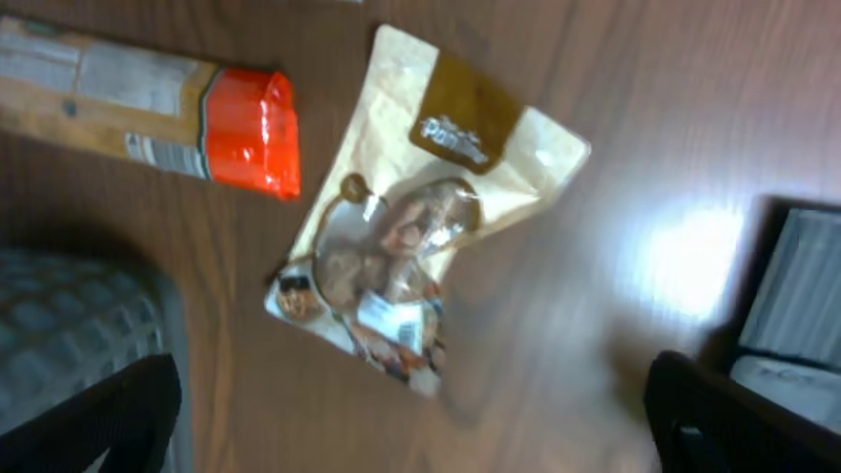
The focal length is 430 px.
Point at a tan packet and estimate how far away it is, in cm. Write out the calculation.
Pixel: (456, 162)
Edges: (345, 349), (489, 80)
Span in the image = √((489 - 345)² + (349 - 80)²) = 305 px
True span ≈ 21.5 cm
Distance from the camera = focal length × true span / span in the image = 430 × 21.5 / 305 = 30.3 cm
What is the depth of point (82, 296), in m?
0.295
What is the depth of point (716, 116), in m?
0.279
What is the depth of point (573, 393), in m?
0.344
